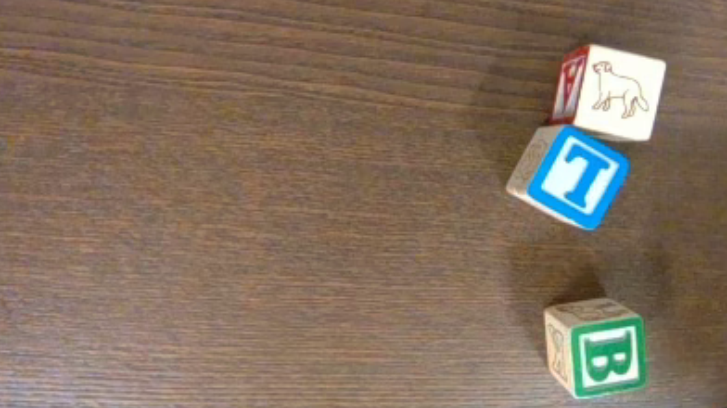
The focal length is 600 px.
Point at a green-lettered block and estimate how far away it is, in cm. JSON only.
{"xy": [594, 327], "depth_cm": 23.2}
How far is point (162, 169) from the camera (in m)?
0.236
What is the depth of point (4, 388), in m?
0.240
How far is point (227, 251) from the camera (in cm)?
24.3
